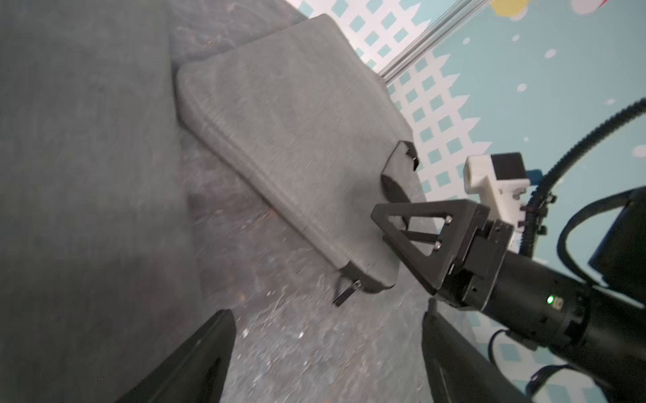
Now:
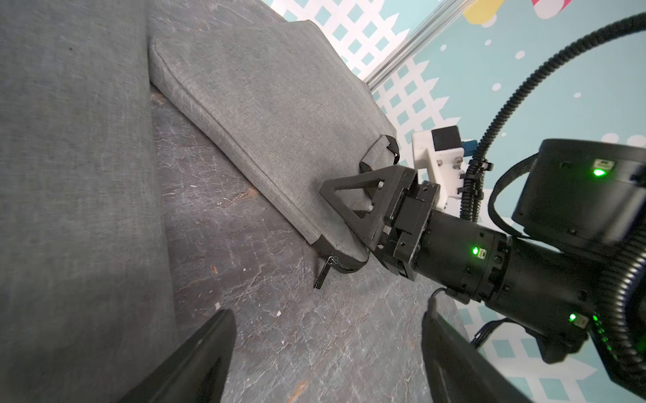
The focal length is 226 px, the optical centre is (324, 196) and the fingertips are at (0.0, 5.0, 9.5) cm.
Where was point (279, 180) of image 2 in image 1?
[308, 210]
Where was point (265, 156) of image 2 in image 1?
[293, 186]
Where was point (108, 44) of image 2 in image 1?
[135, 76]
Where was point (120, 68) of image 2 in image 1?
[148, 101]
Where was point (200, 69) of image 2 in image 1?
[227, 102]
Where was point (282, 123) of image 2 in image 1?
[306, 147]
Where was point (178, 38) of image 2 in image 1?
[203, 68]
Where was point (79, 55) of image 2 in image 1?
[110, 95]
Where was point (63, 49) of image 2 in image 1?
[95, 91]
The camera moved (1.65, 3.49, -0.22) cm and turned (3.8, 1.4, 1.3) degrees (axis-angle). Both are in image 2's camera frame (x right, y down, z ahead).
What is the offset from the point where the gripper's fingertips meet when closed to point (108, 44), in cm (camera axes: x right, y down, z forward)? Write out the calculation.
Match in image 1: (135, 76)
Lens distortion: small
With the camera's turn undone = (135, 76) rotated by (-3.8, -1.4, -1.3) degrees = (129, 97)
Shift in y = 97 − 44 = 53 px
Pixels from centre = 97 − 196 = -99 px
Depth = (focal length × move down − pixels from centre × move ahead) ÷ shift = (226 × 3.49 − (-99) × (-0.22)) ÷ 53 = (788.74 − 21.78) ÷ 53 = 766.96 ÷ 53 = 14.5 cm
Right of the camera ≈ -13.9 cm
Down from the camera ≈ -9.2 cm
From the fingertips = (right, down, depth) − fingertips = (-13.9, -9.2, 14.5) − (0.0, 5.0, 9.5) = (-13.9, -14.2, 5.0) cm
If I closed now, would that point be between the fingertips? no
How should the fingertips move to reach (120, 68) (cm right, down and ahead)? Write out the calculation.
Match in image 1: (148, 101)
Lens distortion: small
With the camera's turn undone = (148, 101) rotated by (-3.8, -1.4, -1.3) degrees = (142, 121)
Shift in y = 121 − 68 = 53 px
Pixels from centre = 121 − 196 = -75 px
Depth = (focal length × move down − pixels from centre × move ahead) ÷ shift = (226 × 3.49 − (-75) × (-0.22)) ÷ 53 = (788.74 − 16.5) ÷ 53 = 772.24 ÷ 53 = 14.6 cm
Right of the camera ≈ -13.3 cm
Down from the camera ≈ -7.8 cm
From the fingertips = (right, down, depth) − fingertips = (-13.3, -7.8, 14.6) − (0.0, 5.0, 9.5) = (-13.3, -12.8, 5.1) cm
If I closed now, would that point be between the fingertips? no
